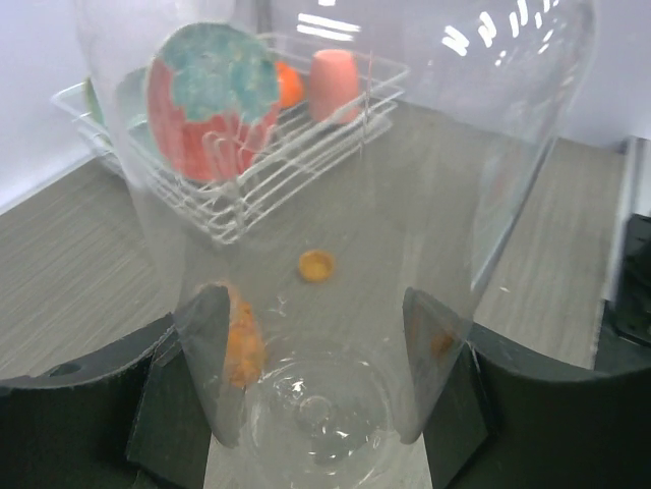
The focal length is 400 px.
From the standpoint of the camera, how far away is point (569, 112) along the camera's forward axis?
636mm

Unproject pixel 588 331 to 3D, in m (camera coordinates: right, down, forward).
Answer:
(0.269, 0.087, 0.406)

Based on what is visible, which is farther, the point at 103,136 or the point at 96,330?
the point at 103,136

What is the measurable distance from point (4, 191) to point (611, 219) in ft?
2.70

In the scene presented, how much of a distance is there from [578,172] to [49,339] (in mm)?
711

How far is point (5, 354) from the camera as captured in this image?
0.39 metres

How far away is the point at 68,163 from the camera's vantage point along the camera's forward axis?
599 mm

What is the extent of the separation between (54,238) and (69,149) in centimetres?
18.2

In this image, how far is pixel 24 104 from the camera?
0.53m

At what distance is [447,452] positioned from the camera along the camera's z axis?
0.10 metres

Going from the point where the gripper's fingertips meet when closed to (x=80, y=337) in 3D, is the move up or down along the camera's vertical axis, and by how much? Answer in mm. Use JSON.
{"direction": "down", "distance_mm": 74}

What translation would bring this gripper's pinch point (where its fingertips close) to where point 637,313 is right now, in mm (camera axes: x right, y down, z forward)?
(328, 51, 263)

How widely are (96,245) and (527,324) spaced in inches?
19.92

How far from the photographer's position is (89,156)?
61.4 cm

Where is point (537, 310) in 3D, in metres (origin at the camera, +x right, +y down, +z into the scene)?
(0.226, 0.068, 0.424)

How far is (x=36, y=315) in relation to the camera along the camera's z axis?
421 mm

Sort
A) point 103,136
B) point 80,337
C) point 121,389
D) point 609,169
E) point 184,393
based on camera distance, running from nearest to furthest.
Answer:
point 121,389 → point 184,393 → point 80,337 → point 103,136 → point 609,169

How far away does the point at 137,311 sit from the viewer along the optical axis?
425 millimetres

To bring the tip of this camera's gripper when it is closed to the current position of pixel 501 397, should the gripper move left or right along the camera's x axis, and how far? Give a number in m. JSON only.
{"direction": "right", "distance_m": 0.034}

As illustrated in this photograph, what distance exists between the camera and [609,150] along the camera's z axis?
0.67 metres

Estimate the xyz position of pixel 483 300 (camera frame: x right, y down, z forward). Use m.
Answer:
(0.171, 0.058, 0.434)

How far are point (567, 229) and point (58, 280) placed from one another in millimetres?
620

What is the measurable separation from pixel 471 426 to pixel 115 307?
1.415 ft

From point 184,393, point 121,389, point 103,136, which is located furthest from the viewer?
point 103,136

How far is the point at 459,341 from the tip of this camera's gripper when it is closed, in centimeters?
6.5

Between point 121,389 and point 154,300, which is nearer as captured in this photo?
point 121,389

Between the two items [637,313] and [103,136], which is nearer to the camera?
[637,313]
